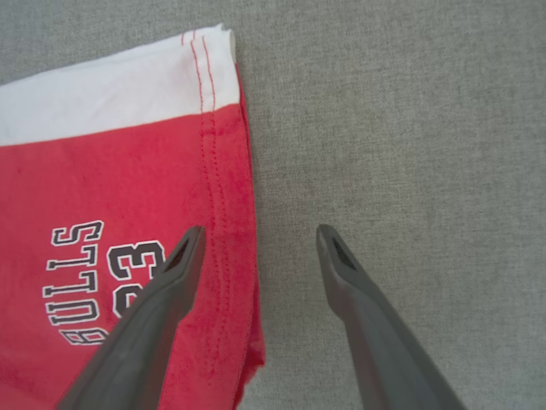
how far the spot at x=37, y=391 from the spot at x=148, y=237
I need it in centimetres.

Roughly 9.3 cm in a straight line.

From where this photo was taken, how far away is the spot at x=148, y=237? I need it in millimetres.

Maybe 118 mm.

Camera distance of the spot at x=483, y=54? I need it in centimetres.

Around 11.1 cm.

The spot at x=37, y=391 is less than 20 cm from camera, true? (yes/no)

Yes

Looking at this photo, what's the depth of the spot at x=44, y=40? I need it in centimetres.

Roughly 13.8 cm.

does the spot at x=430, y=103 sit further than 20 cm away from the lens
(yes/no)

No

